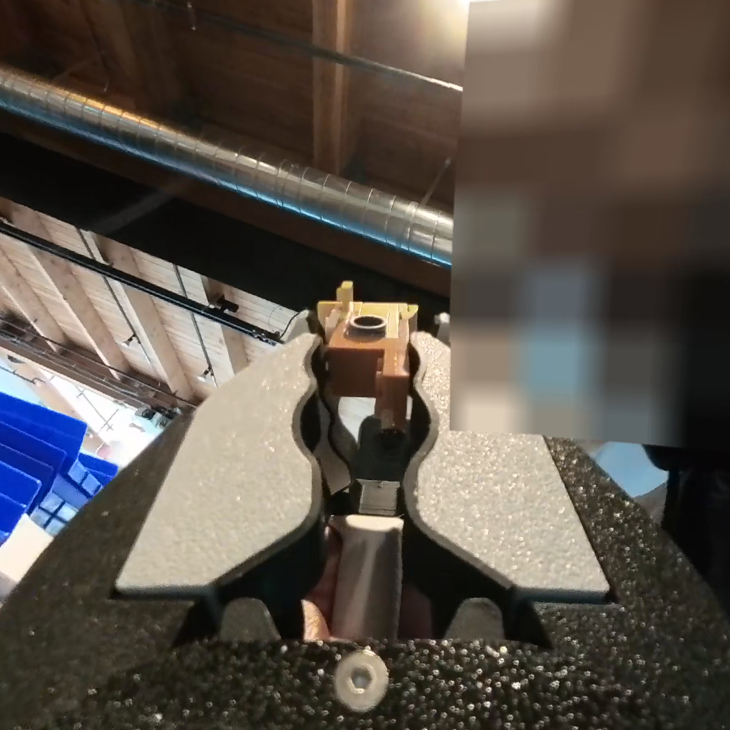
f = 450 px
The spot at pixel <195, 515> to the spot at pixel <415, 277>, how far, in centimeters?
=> 271.5cm
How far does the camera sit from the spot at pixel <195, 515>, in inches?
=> 2.8in
